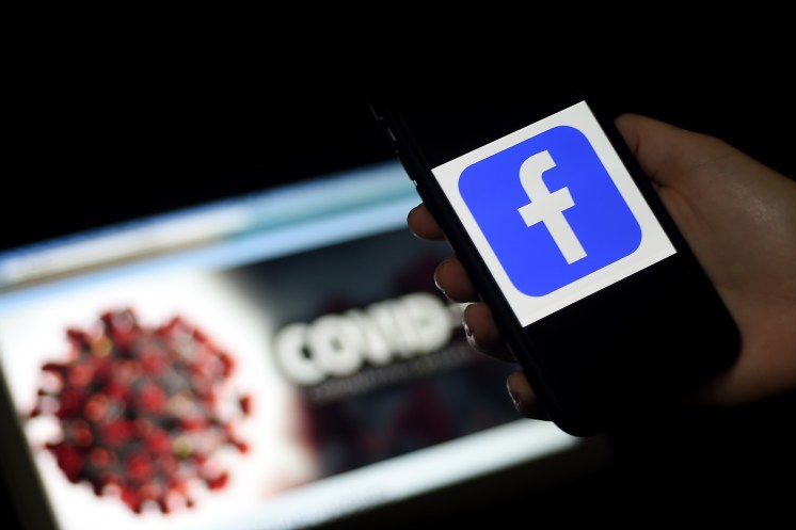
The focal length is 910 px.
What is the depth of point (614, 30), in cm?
47.6
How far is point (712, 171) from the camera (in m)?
0.367
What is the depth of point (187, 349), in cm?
42.2
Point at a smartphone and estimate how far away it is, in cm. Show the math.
Position in the image: (564, 247)
Opposite edges: (408, 81), (680, 391)
Apparent span = √((680 − 408)² + (391 − 81)²) = 412 px
Actual span ≈ 15.7 cm
Distance from the camera = focal length × actual span / apparent span = 910 × 15.7 / 412 = 34.7 cm
